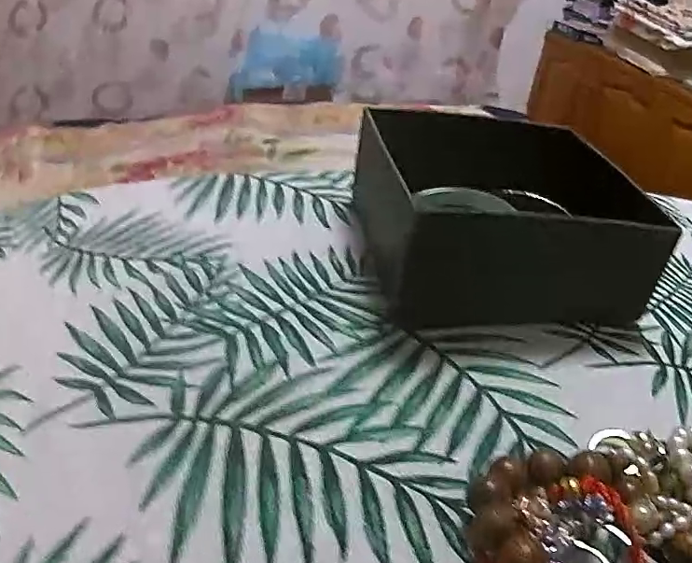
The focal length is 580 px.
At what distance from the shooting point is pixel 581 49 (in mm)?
1911

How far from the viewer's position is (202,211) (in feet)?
1.06

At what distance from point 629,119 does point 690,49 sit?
321mm

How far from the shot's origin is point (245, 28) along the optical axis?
191.8 cm

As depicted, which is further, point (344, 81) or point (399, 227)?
point (344, 81)

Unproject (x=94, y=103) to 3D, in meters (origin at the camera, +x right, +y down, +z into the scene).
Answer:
(-0.941, -0.690, 1.901)

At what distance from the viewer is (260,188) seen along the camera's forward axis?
13.76 inches

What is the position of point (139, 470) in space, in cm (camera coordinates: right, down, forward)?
(-7.2, 5.7, 17.7)

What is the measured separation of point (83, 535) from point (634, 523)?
0.17 metres

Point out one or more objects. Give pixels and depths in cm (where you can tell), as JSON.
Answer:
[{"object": "black box", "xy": [515, 238], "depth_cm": 22.0}, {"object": "wooden bead bracelet", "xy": [552, 547]}]

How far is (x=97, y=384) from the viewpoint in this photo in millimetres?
209

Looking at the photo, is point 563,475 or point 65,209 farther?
point 65,209

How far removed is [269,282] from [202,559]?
0.14 m

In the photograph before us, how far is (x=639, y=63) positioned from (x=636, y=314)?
1.75 metres

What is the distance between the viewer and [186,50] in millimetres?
1902

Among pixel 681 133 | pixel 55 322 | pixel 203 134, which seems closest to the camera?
pixel 55 322

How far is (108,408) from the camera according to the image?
0.654 ft

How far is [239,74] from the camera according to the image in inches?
77.24
